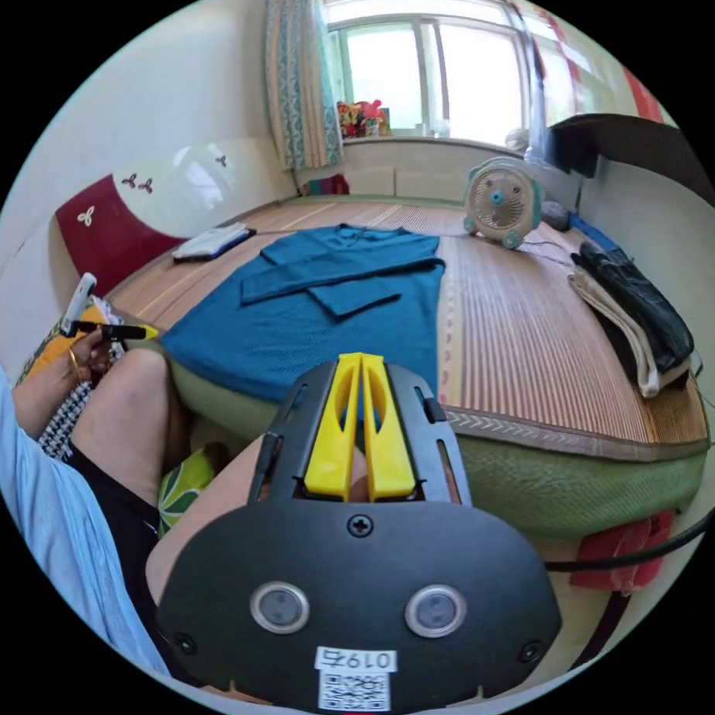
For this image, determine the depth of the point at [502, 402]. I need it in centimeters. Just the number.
37.2
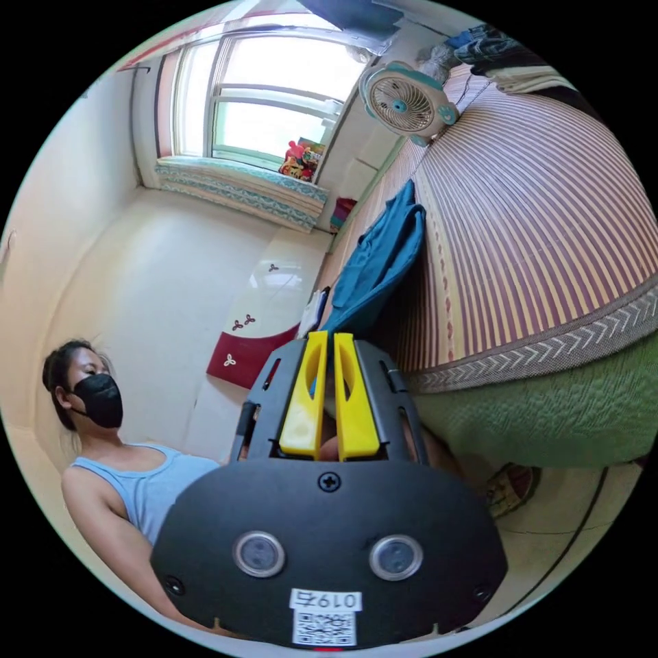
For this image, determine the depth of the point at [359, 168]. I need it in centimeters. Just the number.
217.7
